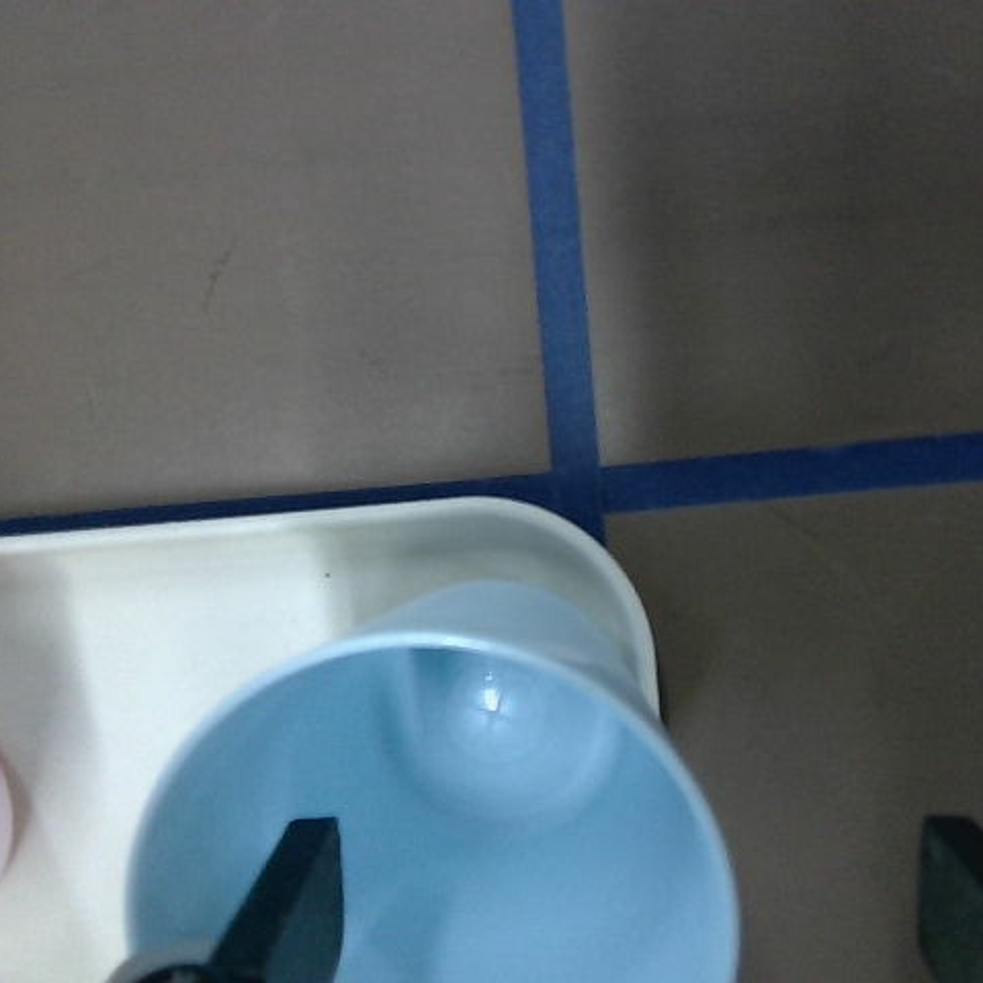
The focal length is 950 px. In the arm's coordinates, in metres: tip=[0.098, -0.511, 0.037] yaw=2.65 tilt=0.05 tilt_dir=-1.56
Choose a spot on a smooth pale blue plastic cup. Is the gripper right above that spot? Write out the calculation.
Smooth pale blue plastic cup: at (439, 820)
Where the gripper would land: (634, 780)
Offset right in the image ~ -0.039 m
Offset up in the image ~ -0.010 m
Image right, in the arm's axes = (cos(yaw), sin(yaw)) = (cos(2.65), sin(2.65)) = (-0.882, 0.472)
Image up, in the arm's axes = (-sin(yaw), cos(yaw)) = (-0.472, -0.882)
Move = offset right * image right + offset up * image up = -0.039 * (-0.882, 0.472) + (-0.010) * (-0.472, -0.882) = (0.039, -0.010) m
New position = tip + move = (0.098, -0.511) + (0.039, -0.010) = (0.137, -0.521) m
Length of the move = sqrt(0.039**2 + (-0.010)**2) = 0.040 m
Lined up (within 0.02 m)? 0.040 >= 0.02, so no
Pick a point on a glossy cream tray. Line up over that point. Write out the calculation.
Glossy cream tray: at (113, 613)
Where the gripper would land: (634, 780)
Offset right in the image ~ -0.107 m
Offset up in the image ~ 0.032 m
Image right, in the arm's axes = (cos(yaw), sin(yaw)) = (cos(2.65), sin(2.65)) = (-0.882, 0.472)
Image up, in the arm's axes = (-sin(yaw), cos(yaw)) = (-0.472, -0.882)
Move = offset right * image right + offset up * image up = -0.107 * (-0.882, 0.472) + 0.032 * (-0.472, -0.882) = (0.079, -0.079) m
New position = tip + move = (0.098, -0.511) + (0.079, -0.079) = (0.177, -0.590) m
Length of the move = sqrt(0.079**2 + (-0.079)**2) = 0.112 m
Lined up before moving (within 0.02 m)? 0.112 >= 0.02, so no
